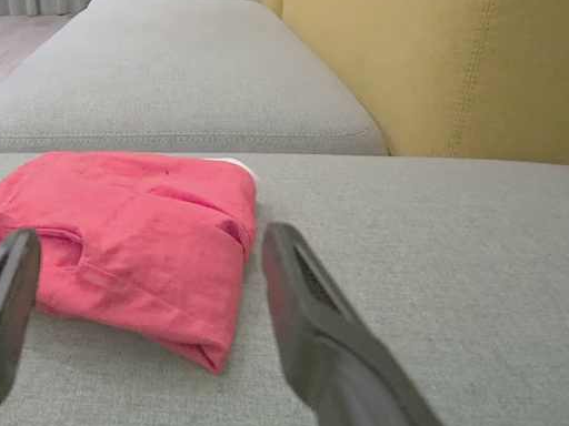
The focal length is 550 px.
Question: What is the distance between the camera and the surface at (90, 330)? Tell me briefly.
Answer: The distance between the lens and the surface at (90, 330) is 10.0 in.

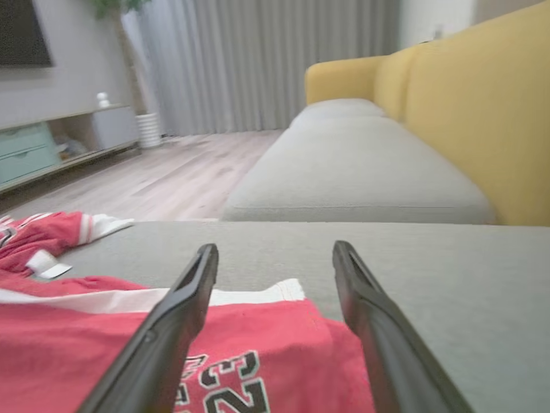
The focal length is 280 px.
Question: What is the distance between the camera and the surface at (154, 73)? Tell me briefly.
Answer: The distance between the lens and the surface at (154, 73) is 150.8 in.

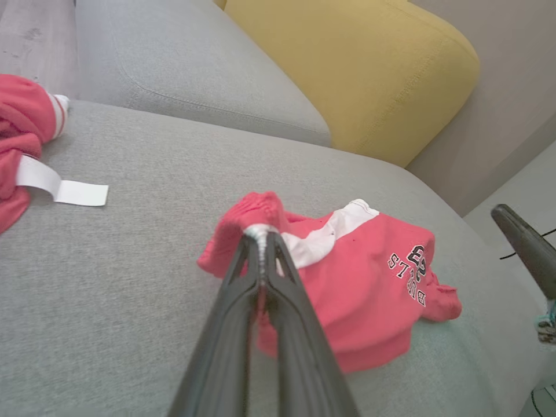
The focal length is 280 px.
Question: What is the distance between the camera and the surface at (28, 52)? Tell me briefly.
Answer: The distance between the lens and the surface at (28, 52) is 38.0 in.

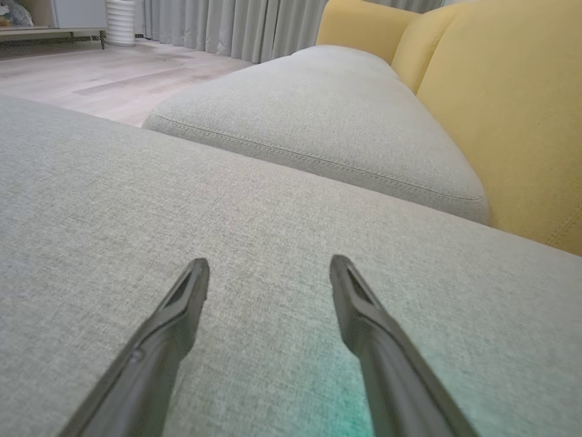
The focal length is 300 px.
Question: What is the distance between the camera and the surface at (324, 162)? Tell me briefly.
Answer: The distance between the lens and the surface at (324, 162) is 17.0 in.

